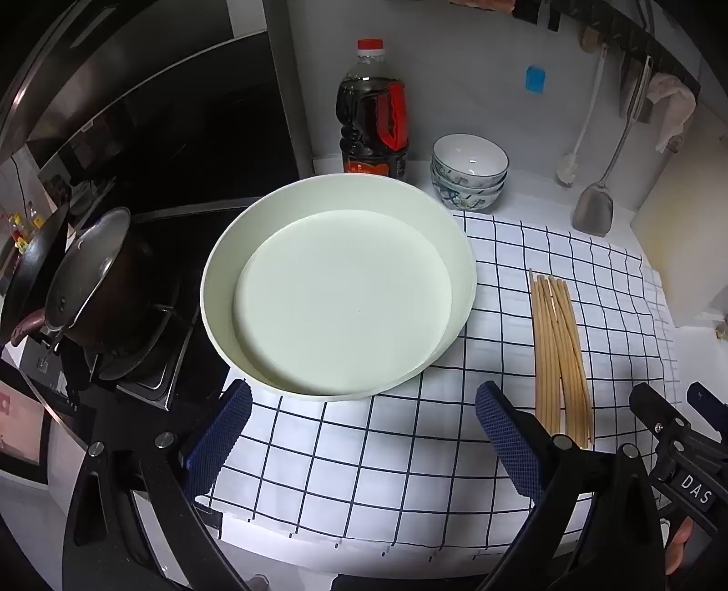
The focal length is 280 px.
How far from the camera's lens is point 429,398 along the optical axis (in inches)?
10.63

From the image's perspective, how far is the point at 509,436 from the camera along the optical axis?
0.074 metres

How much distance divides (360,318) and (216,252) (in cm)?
18.3

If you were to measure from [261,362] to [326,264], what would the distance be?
0.454 feet

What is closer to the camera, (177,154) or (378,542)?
(378,542)

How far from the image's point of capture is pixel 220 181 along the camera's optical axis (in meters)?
0.413

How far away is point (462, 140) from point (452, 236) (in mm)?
201

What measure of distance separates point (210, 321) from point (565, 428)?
15.76 inches

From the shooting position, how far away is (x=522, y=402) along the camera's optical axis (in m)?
0.259

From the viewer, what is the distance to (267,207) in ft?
1.102

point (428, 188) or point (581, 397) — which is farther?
point (428, 188)

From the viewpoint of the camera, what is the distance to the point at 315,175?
1.548ft

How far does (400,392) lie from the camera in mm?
275

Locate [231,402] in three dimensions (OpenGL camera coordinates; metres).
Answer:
(-0.046, -0.034, -0.086)

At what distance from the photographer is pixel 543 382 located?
10.43 inches

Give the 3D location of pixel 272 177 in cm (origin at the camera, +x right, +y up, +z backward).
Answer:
(-14.9, 20.7, -40.6)

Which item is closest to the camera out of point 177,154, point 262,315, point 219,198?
point 262,315
